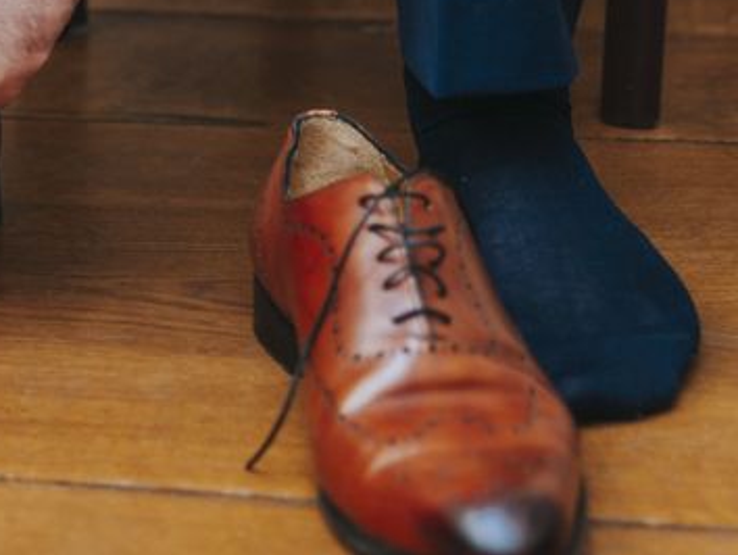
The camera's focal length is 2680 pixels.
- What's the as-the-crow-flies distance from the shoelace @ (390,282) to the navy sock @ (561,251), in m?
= 0.12
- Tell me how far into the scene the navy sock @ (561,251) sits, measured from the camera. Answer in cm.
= 117
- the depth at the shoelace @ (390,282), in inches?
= 43
